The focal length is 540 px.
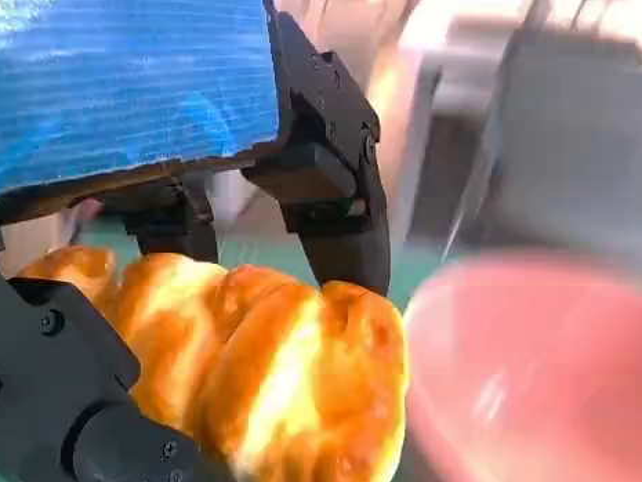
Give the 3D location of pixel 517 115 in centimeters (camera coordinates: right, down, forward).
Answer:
(37.5, -24.2, 107.3)

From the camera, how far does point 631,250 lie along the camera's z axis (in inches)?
43.90

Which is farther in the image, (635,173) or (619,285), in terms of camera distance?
(635,173)

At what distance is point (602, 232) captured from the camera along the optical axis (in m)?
1.119

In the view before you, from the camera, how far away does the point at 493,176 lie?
3.765 ft

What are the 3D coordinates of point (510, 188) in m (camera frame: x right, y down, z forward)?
(0.390, -0.109, 1.154)

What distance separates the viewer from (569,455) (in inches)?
12.62

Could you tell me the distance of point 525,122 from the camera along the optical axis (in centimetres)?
107.3

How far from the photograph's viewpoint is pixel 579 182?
3.568ft

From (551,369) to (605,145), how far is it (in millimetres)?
843

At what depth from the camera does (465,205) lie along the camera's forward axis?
4.013 feet

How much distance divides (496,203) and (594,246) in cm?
20.8

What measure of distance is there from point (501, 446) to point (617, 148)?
877mm

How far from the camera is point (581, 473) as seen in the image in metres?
0.314

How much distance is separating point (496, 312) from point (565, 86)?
2.734 ft

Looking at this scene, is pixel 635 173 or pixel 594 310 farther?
pixel 635 173

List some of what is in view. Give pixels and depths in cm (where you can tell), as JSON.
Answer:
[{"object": "bread", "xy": [269, 387]}, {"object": "blurred bowl", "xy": [572, 409], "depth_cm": 32.9}]
